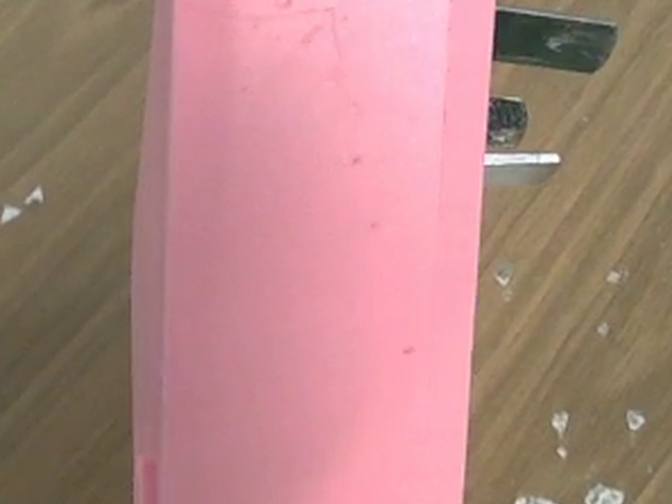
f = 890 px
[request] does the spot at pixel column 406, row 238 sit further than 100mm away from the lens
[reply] No.
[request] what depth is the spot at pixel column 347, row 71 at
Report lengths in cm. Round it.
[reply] 8cm.
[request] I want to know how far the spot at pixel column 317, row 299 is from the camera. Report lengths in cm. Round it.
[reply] 8cm.
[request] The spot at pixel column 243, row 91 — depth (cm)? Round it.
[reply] 8cm.
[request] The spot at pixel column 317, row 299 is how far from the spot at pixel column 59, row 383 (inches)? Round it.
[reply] 7in.
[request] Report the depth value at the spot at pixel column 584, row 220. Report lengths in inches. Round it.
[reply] 10in.
